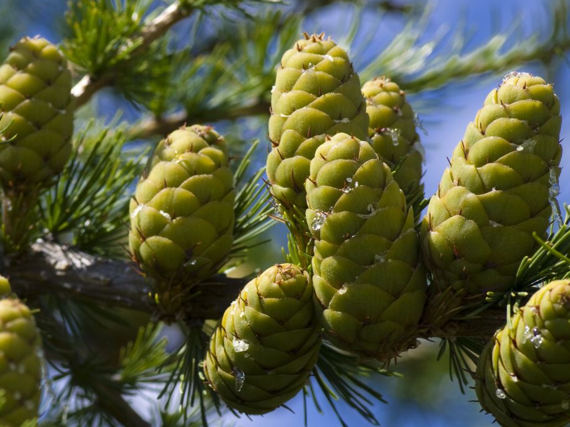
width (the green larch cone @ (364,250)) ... 1.6 centimetres
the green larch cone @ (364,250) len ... 3.5 centimetres
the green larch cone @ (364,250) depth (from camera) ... 20.2 centimetres
